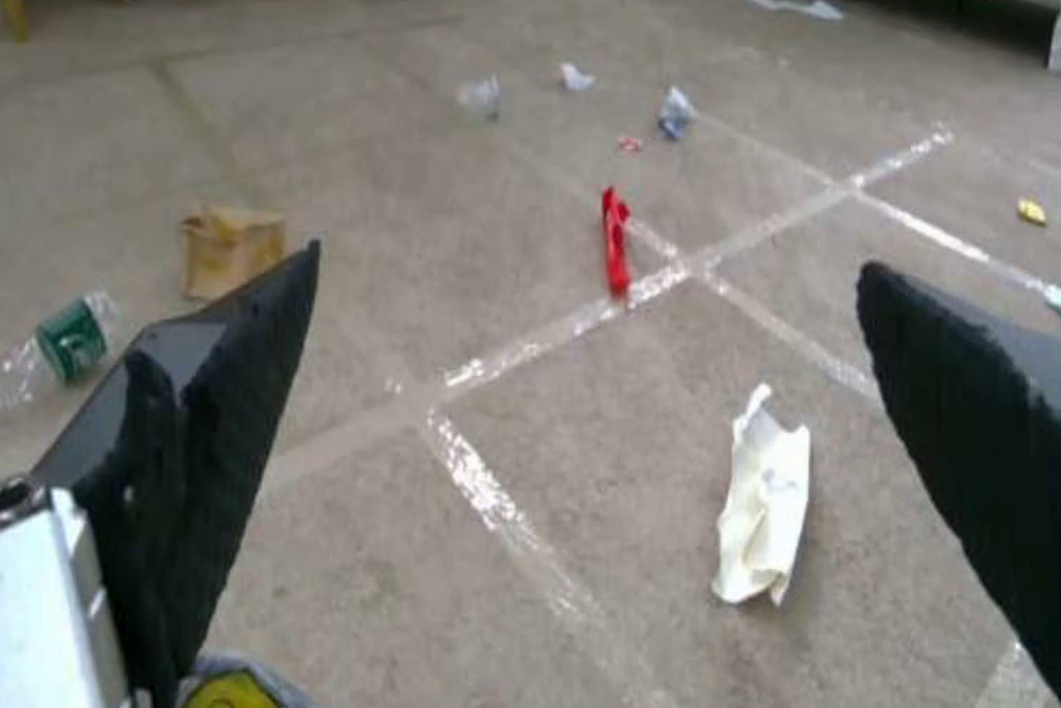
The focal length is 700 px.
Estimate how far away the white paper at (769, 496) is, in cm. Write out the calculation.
Actual span ≈ 8.5 cm
Edges: (730, 490), (807, 502)
Span in pixels = √((807 − 730)² + (502 − 490)²) = 78 px
Distance from the camera = focal length × actual span / span in pixels = 700 × 8.5 / 78 = 76.3 cm
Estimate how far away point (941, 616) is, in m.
0.711
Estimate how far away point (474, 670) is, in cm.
62.7
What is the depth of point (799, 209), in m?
1.399
